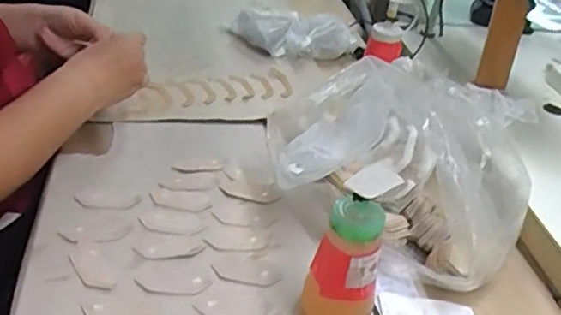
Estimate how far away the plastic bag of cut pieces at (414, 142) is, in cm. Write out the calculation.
Endpoints: (269, 115), (527, 208)
Physical span ≈ 31.5 cm
Span in pixels = √((527 − 269)² + (208 − 115)²) = 274 px
Focal length ≈ 590 px
Depth = focal length × physical span ÷ span in pixels = 590 × 31.5 ÷ 274 = 67.8 cm
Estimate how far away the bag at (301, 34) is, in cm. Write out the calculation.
Endpoints: (230, 30), (356, 39)
Physical span ≈ 22.6 cm
Span in pixels = √((356 − 230)² + (39 − 30)²) = 126 px
Depth = focal length × physical span ÷ span in pixels = 590 × 22.6 ÷ 126 = 105.8 cm
